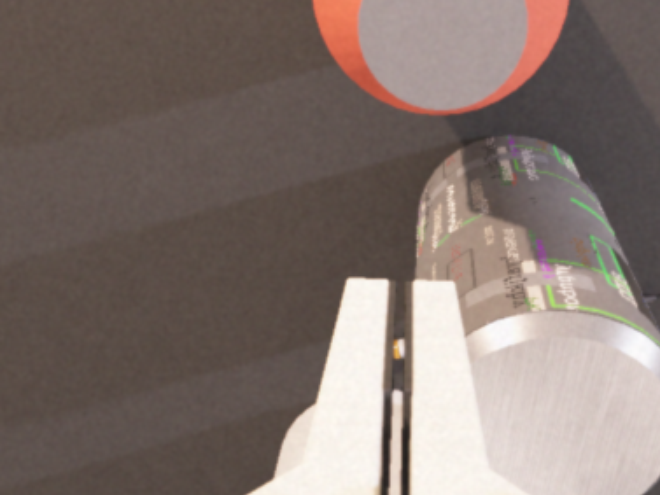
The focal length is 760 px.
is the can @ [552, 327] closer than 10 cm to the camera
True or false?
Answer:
False.
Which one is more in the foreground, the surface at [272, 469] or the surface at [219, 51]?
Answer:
The surface at [219, 51] sits closer.
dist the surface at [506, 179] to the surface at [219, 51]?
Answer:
I'd say 11.0 cm.
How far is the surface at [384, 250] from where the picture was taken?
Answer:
Depth: 29.5 cm.
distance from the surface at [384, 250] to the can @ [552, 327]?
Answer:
13.7 cm or so.
